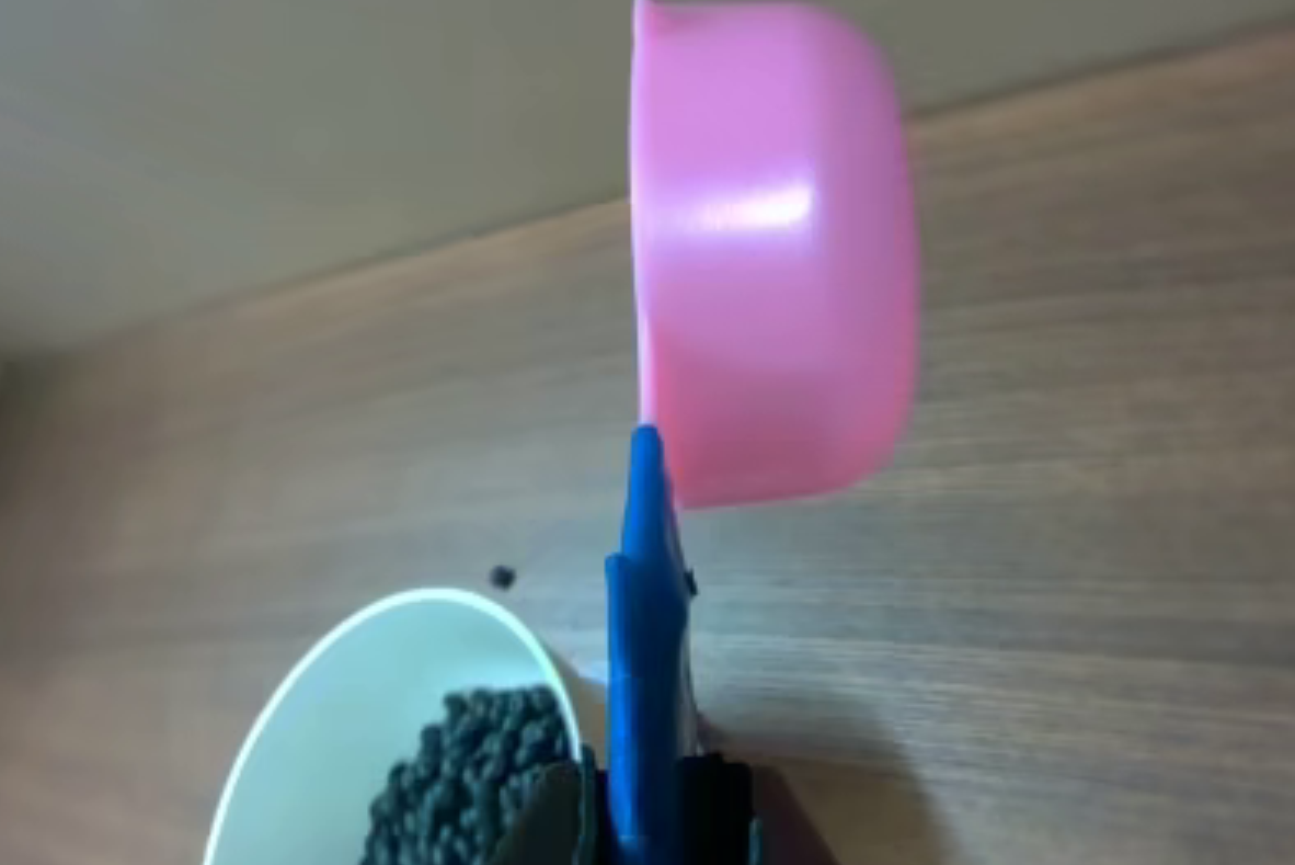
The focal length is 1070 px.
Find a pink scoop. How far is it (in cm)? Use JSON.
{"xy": [774, 215], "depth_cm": 12.7}
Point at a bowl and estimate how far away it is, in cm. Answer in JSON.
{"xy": [432, 642], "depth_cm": 38.1}
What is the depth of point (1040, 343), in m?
0.386
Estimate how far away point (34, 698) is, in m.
0.687
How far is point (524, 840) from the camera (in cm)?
7.6
